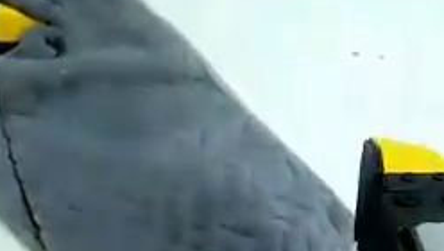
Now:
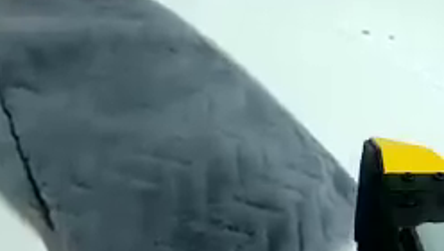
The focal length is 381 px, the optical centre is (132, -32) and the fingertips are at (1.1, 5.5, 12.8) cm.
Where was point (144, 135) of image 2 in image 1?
[136, 161]
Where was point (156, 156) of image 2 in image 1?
[147, 183]
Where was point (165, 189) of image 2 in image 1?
[153, 215]
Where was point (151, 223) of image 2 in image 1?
[138, 246]
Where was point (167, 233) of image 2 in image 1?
out of view
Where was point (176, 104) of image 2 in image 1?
[169, 132]
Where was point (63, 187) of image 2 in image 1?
[55, 210]
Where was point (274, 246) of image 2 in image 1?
out of view
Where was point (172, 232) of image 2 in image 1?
out of view
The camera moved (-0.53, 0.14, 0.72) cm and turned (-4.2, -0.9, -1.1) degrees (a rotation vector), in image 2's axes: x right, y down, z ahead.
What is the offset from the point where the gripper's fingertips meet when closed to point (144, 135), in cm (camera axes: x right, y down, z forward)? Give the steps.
In image 1: (136, 161)
Lens distortion: too large to triangulate
Estimated depth: about 21.0 cm
Right of the camera: about 0.7 cm
Down from the camera: about 9.9 cm
Offset = (right, down, depth) - fingertips = (0.7, 9.9, 21.0) - (1.1, 5.5, 12.8) = (-0.4, 4.4, 8.2) cm
Would the fingertips close on that exact spot? no
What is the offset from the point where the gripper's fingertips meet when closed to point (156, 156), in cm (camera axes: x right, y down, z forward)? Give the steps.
In image 1: (147, 183)
Lens distortion: too large to triangulate
Estimated depth: about 19.3 cm
Right of the camera: about 1.4 cm
Down from the camera: about 10.5 cm
Offset = (right, down, depth) - fingertips = (1.4, 10.5, 19.3) - (1.1, 5.5, 12.8) = (0.3, 5.0, 6.5) cm
Would the fingertips close on that exact spot? no
